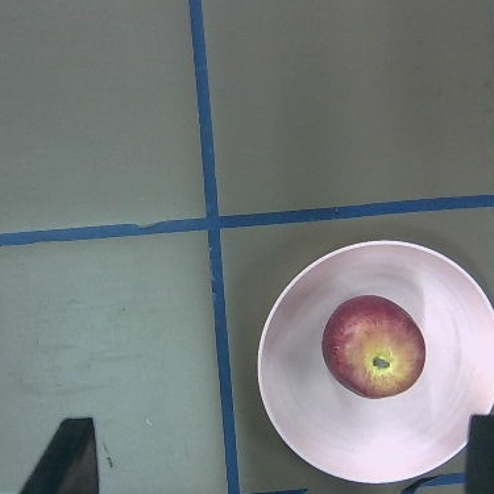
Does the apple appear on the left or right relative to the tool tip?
right
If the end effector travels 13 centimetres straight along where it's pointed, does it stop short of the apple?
yes
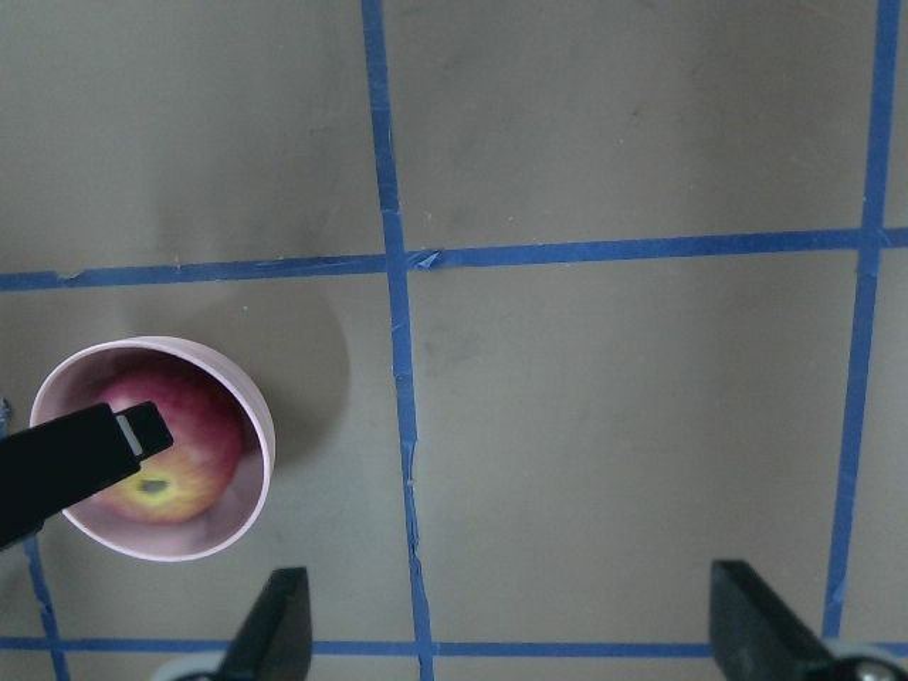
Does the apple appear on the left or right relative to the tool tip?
left
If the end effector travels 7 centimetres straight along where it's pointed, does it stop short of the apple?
yes
